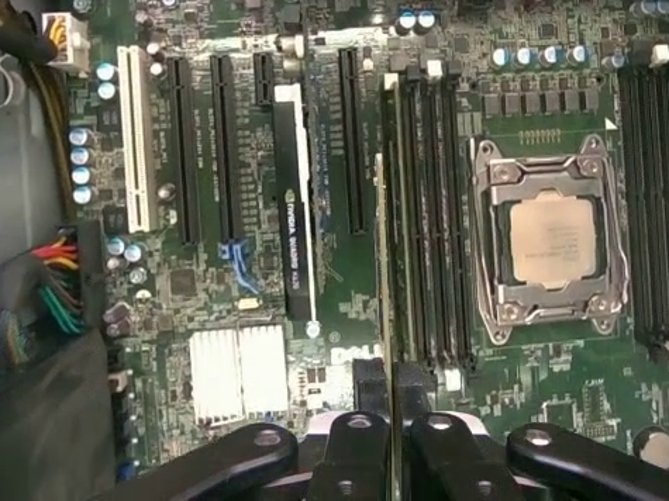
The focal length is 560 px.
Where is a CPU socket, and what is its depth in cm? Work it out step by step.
Pixel: (549, 261)
Edges: (540, 156), (556, 320)
Apparent span = sqrt((556 - 540)^2 + (320 - 156)^2) = 165 px
Real span ≈ 8.3 cm
Distance from the camera = focal length * real span / apparent span = 560 * 8.3 / 165 = 28.2 cm
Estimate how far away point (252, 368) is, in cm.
26.2
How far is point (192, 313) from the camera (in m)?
0.270
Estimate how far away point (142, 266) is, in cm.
26.8
